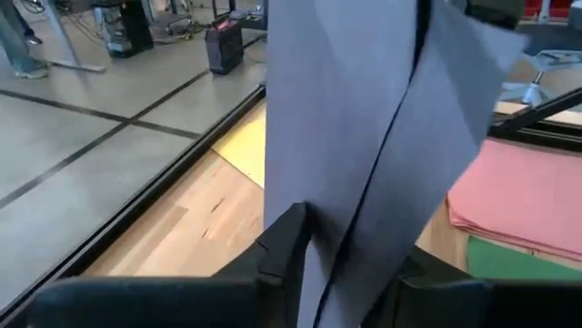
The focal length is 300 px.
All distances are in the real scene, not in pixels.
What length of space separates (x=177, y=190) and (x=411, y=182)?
438 millimetres

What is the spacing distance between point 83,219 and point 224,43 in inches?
84.75

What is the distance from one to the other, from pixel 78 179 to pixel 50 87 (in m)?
1.697

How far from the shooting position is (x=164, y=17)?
13.232 ft

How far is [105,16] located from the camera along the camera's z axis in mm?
3125

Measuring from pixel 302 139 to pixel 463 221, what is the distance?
0.377m

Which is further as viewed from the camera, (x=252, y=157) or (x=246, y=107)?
(x=246, y=107)

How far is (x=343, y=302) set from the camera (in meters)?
0.088

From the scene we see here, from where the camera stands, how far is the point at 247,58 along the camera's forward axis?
3409 mm

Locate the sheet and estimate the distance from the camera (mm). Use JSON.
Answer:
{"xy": [364, 128], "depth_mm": 76}

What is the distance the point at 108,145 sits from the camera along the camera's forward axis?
2.052 metres

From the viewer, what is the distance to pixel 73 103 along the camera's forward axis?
2549mm

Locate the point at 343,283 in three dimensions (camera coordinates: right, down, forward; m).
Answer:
(0.015, 0.035, 0.088)

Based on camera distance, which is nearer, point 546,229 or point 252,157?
point 546,229

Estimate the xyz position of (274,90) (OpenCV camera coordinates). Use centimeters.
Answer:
(-0.8, -3.0, 11.7)

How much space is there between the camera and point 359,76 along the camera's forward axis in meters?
0.075

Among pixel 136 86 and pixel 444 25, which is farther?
pixel 136 86

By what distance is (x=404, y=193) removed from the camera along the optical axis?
0.216 ft
